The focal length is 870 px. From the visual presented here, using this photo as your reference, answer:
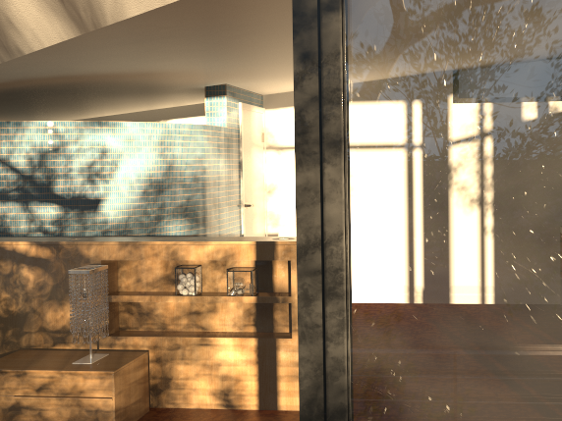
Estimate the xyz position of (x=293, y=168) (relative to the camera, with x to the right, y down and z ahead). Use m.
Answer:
(0.13, -0.43, 8.76)

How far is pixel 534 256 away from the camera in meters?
1.86

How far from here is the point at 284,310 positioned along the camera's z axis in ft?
17.1

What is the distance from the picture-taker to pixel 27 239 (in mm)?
5417

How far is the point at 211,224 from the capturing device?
279 inches

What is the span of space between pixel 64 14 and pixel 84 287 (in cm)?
150

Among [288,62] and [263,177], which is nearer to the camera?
[288,62]

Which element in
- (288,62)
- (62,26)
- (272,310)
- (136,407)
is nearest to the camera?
(62,26)

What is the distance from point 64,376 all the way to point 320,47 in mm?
3272

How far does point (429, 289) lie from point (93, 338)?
327 centimetres

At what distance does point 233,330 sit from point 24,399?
1.22 m

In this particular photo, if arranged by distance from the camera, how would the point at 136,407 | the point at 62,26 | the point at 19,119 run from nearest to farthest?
the point at 62,26 → the point at 136,407 → the point at 19,119

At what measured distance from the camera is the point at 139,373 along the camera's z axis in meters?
4.96

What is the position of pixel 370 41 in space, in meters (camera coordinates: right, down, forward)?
(0.20, -0.38, 1.92)

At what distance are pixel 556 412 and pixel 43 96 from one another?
5936 mm

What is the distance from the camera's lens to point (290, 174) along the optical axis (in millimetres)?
8773

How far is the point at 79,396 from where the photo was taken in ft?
15.4

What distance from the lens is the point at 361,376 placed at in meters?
1.97

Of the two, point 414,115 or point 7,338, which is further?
point 7,338

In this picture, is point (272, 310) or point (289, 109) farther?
point (289, 109)

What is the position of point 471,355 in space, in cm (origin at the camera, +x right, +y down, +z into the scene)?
(42, 32, 191)

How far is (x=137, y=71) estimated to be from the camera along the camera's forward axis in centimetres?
624

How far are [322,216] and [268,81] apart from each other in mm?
5814
